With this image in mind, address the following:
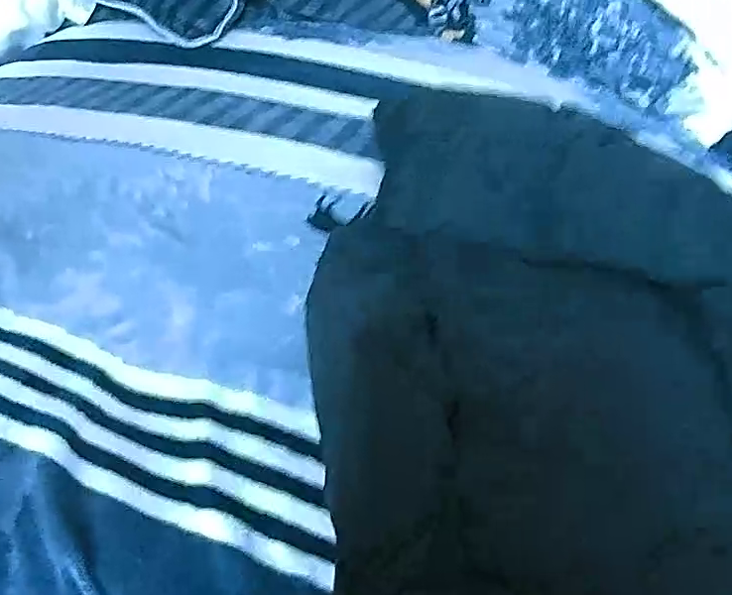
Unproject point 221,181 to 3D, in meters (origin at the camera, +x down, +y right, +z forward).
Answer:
(-0.100, -0.120, 0.499)

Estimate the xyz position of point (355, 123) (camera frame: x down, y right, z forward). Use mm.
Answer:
(-188, -11, 637)

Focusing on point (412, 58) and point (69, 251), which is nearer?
point (69, 251)

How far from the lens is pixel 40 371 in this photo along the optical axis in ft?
1.034

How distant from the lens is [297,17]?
0.918m

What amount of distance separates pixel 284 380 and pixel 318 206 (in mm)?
193

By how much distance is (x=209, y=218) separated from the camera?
453 mm

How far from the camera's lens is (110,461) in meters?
0.278

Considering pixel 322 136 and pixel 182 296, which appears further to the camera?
pixel 322 136

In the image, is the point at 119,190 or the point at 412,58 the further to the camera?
the point at 412,58

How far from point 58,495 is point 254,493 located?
0.099 meters

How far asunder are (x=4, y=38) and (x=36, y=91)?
0.299m

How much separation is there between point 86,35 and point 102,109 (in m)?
0.365

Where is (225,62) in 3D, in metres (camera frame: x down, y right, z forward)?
(-0.317, -0.181, 0.753)

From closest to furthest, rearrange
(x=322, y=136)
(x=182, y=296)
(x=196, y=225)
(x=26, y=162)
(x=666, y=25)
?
1. (x=182, y=296)
2. (x=196, y=225)
3. (x=26, y=162)
4. (x=322, y=136)
5. (x=666, y=25)

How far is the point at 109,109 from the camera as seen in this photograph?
606 mm

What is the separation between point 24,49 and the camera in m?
0.849

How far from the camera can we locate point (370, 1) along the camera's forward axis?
91.6cm

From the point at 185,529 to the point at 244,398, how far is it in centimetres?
8.5

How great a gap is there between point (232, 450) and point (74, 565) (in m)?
0.099

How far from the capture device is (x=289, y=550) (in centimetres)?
25.7

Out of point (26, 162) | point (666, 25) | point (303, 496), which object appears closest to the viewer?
point (303, 496)

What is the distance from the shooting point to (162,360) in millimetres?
336
